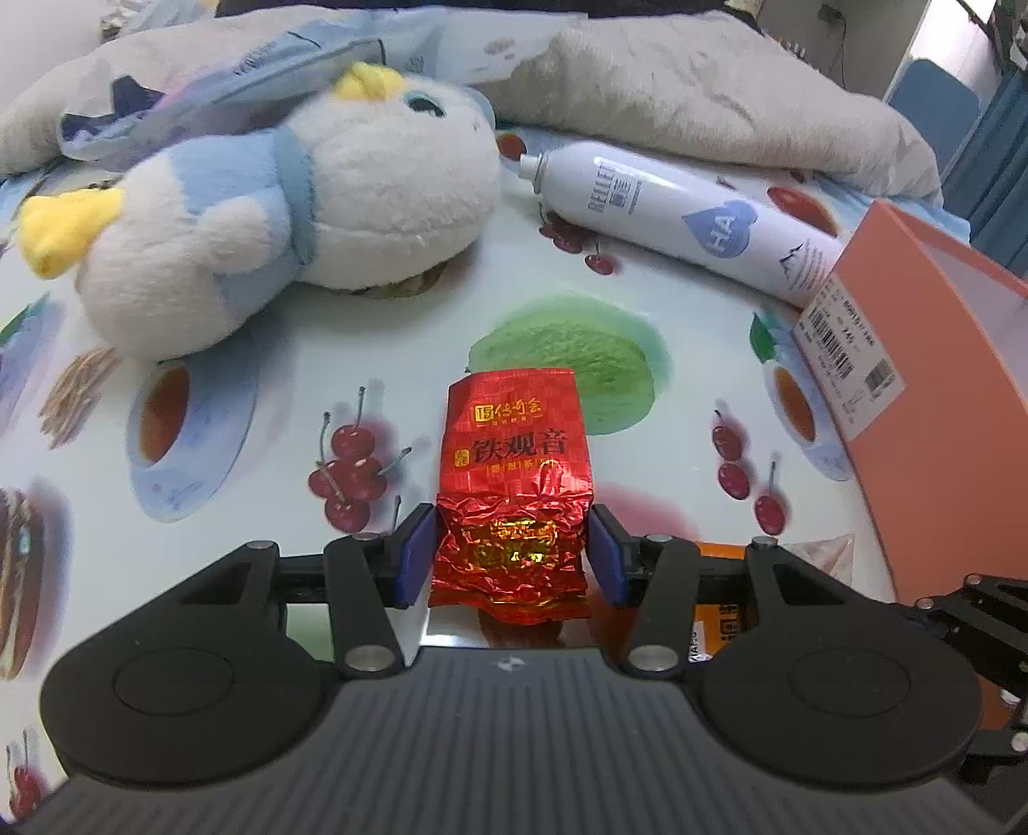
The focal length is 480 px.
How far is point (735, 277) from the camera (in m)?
0.29
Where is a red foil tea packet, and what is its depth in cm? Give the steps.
Pixel: (515, 476)
Opposite edges: (439, 492), (592, 498)
Apparent span = √((592 - 439)² + (498 - 492)²) = 153 px
Physical span ≈ 5.0 cm
Distance = focal length × physical span / apparent span = 480 × 5.0 / 153 = 15.7 cm
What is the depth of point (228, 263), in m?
0.15
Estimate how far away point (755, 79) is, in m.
0.42
